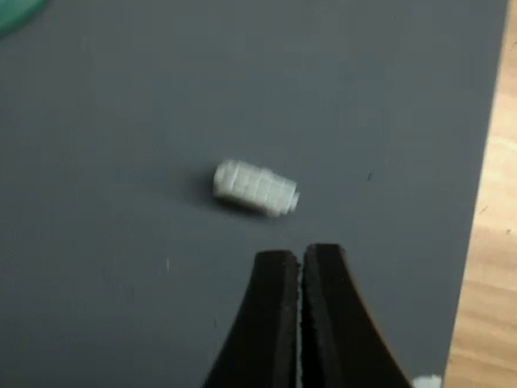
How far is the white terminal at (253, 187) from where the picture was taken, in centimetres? 24.2cm
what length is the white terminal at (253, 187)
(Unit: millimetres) 30mm
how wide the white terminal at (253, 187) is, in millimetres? 14mm
